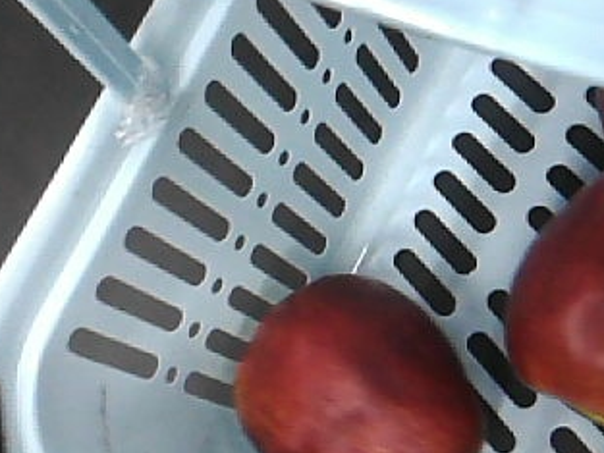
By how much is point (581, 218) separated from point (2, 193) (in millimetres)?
286

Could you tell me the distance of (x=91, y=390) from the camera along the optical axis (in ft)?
0.90

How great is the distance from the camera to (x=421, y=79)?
361 mm

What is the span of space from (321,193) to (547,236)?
0.08 meters

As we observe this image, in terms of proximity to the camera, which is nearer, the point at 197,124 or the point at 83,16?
the point at 83,16

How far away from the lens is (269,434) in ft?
1.01

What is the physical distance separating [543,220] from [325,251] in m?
0.09

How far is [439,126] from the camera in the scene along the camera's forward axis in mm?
384

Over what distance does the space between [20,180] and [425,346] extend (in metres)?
0.24

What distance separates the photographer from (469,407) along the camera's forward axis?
1.006 ft

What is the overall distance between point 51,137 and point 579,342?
289 millimetres

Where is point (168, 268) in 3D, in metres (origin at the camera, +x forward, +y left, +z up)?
(0.295, 0.041, -0.013)

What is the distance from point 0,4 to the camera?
0.51 meters

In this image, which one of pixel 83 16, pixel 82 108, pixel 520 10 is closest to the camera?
pixel 520 10

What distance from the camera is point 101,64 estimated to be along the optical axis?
0.23 m

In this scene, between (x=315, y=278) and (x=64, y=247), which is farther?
(x=315, y=278)

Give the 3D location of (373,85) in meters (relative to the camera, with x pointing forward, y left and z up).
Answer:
(0.339, -0.025, 0.050)

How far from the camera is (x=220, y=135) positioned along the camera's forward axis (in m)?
0.29

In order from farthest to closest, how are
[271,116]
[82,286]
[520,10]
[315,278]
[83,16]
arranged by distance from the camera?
[315,278] > [271,116] > [82,286] > [83,16] > [520,10]

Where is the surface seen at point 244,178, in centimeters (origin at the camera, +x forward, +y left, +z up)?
(32.6, 2.0, 1.6)

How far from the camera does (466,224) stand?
0.38 metres

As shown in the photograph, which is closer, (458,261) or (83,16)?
(83,16)
